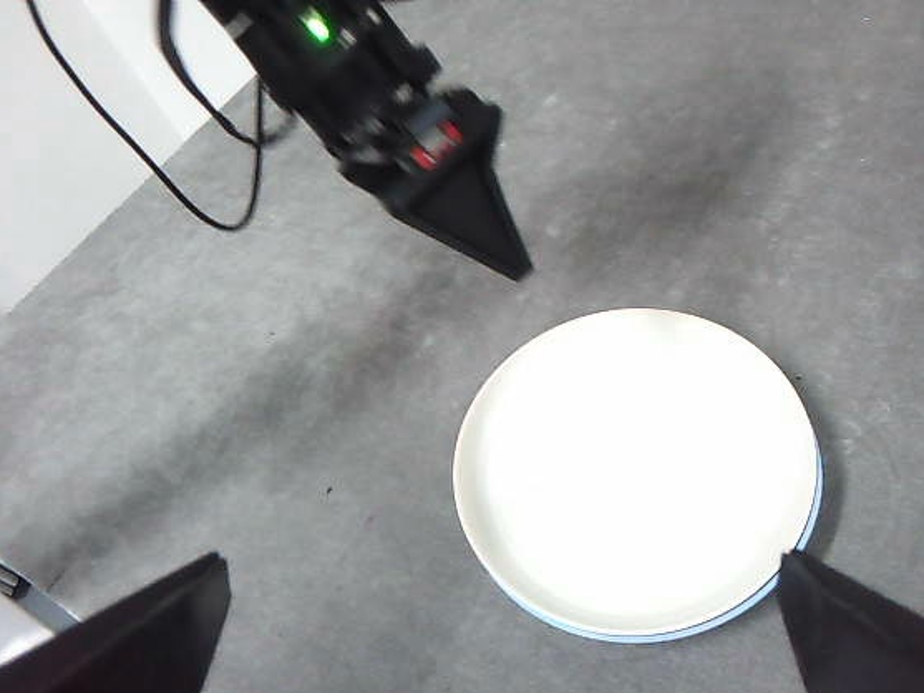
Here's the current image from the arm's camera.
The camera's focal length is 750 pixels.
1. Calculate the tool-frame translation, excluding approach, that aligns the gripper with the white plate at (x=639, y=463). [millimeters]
right: 81, down: 127
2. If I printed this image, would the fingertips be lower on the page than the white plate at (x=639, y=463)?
yes
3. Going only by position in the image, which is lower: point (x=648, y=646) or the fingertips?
point (x=648, y=646)
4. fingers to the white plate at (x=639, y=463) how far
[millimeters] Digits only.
333
